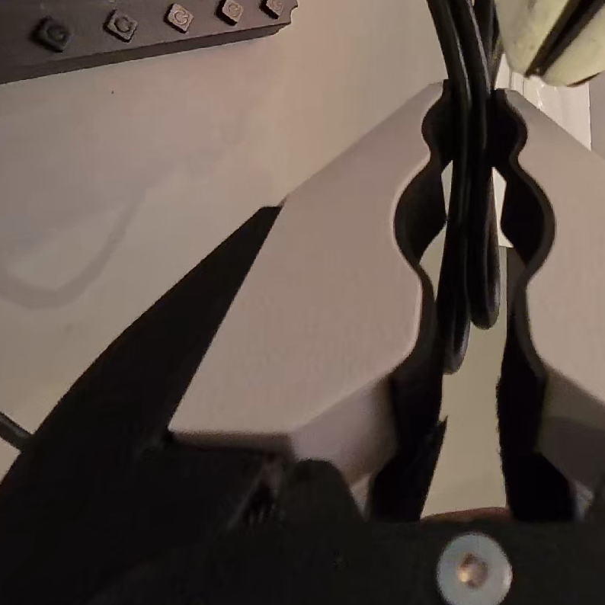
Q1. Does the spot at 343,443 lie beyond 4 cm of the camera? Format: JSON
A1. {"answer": true}

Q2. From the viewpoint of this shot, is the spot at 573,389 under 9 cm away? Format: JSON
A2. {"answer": true}

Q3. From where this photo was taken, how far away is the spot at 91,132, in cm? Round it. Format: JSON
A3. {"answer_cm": 24}

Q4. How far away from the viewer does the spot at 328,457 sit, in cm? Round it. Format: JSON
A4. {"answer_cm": 7}

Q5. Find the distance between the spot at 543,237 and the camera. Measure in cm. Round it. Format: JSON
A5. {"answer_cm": 8}

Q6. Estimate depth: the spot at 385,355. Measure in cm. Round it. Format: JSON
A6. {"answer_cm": 8}

